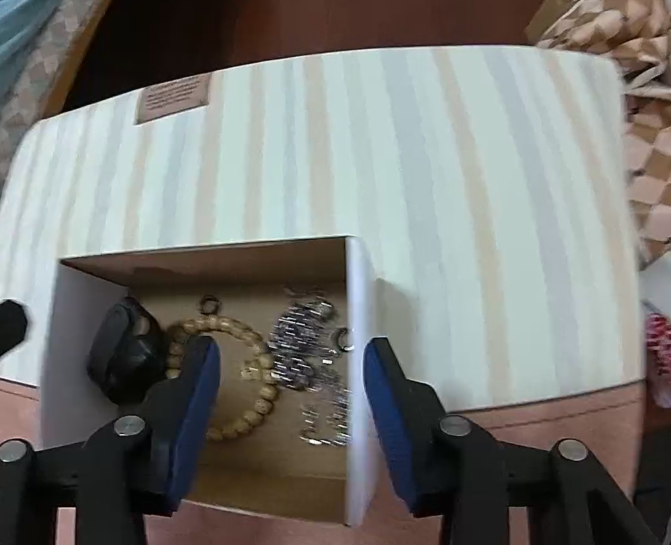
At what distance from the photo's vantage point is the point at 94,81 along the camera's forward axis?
1014mm

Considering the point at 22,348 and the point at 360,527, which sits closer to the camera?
the point at 360,527

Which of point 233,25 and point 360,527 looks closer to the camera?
point 360,527

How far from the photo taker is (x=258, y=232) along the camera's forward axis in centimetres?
25.6

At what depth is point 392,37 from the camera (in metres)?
0.825

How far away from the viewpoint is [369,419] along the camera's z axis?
0.494 feet

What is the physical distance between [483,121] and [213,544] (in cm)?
32.4

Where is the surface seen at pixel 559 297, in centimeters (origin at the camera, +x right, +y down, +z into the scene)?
(12.9, 1.6, 20.9)

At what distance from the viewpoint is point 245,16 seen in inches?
37.04

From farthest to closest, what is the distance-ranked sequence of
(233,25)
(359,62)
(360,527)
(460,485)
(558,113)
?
(233,25) → (359,62) → (558,113) → (360,527) → (460,485)

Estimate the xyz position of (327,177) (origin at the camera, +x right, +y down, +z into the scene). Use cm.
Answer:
(-0.5, -6.1, 25.6)

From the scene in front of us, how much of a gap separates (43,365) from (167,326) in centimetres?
8.7

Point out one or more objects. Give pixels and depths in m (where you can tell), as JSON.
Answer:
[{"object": "black band", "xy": [125, 350]}, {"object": "white box", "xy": [361, 301], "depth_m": 0.160}]

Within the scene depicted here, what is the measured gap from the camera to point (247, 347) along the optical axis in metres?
0.236

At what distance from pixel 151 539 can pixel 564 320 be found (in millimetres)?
296

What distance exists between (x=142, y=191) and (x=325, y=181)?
0.478 ft

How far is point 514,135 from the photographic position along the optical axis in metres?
0.237

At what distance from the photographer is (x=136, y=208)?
0.927ft
